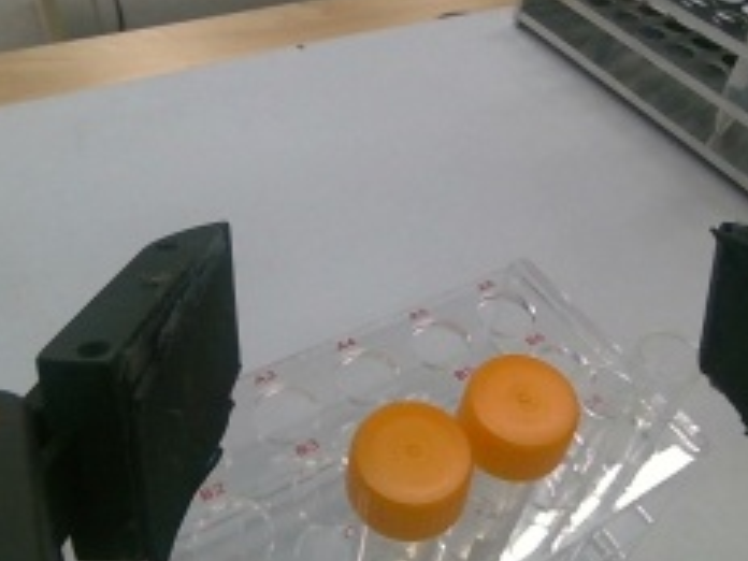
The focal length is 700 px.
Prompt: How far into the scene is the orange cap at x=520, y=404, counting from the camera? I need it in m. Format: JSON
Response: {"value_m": 0.123}

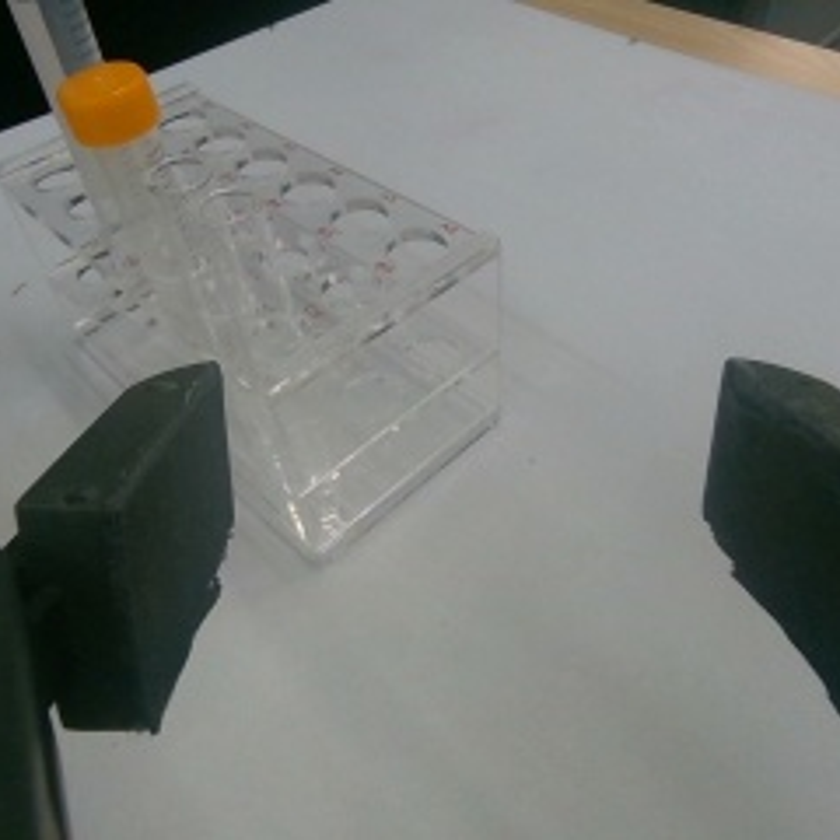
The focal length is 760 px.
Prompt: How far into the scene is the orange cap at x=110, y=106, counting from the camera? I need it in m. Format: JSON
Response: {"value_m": 0.168}

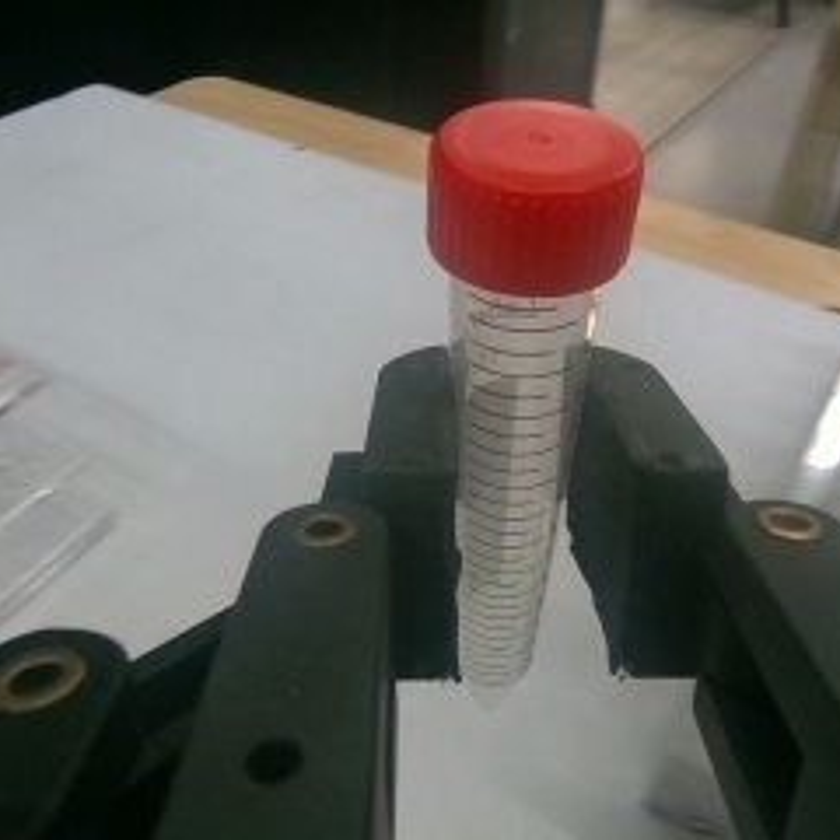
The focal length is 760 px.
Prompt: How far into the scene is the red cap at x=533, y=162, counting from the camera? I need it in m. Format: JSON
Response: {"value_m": 0.064}

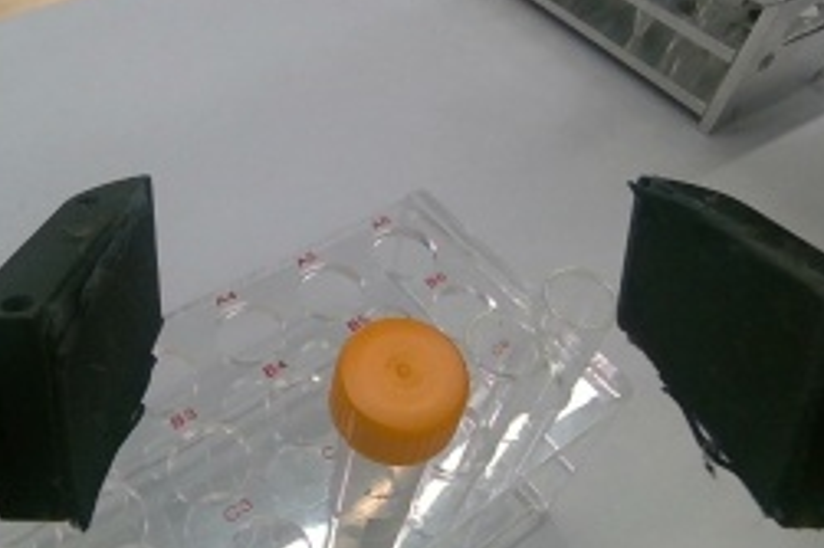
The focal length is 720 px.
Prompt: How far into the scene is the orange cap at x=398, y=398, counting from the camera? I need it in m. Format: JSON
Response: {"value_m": 0.105}

